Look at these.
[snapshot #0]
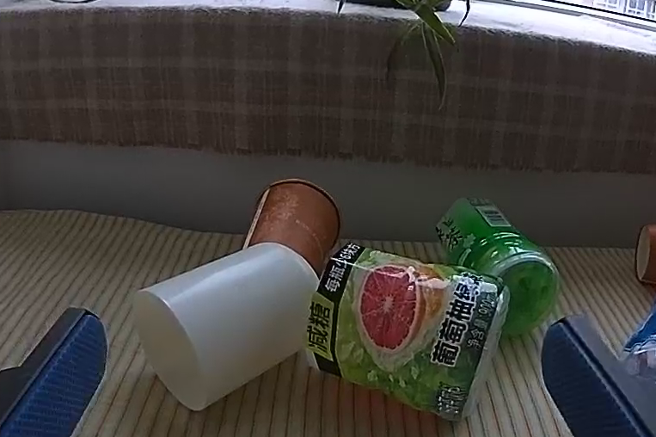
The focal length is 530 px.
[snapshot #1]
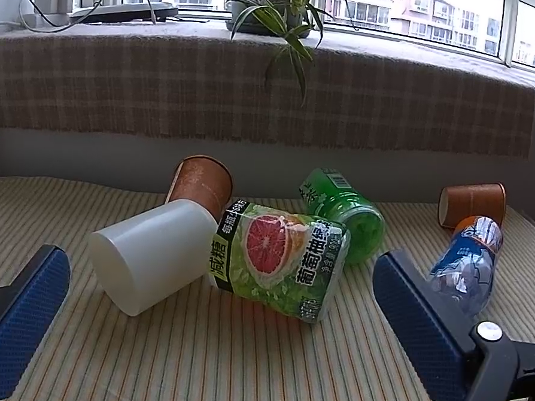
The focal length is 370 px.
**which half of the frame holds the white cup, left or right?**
Left

